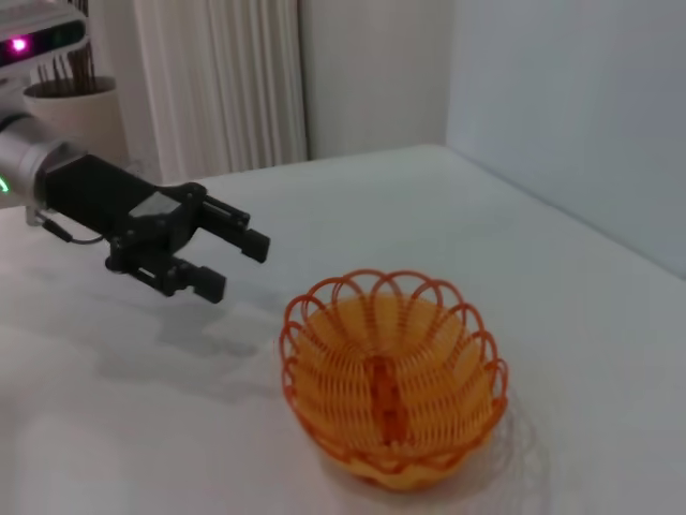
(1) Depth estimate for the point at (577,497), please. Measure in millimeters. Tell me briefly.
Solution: The point at (577,497) has a depth from the camera of 327 millimeters.
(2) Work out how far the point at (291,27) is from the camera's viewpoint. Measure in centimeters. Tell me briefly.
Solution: The depth of the point at (291,27) is 164.3 centimeters.
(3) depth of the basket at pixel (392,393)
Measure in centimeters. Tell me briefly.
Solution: The distance from the camera to the basket at pixel (392,393) is 39.2 centimeters.
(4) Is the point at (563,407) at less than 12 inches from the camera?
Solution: No
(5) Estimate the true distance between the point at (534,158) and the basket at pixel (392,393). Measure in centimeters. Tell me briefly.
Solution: The point at (534,158) and the basket at pixel (392,393) sit about 37.2 centimeters from each other.
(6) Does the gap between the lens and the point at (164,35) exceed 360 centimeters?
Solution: No
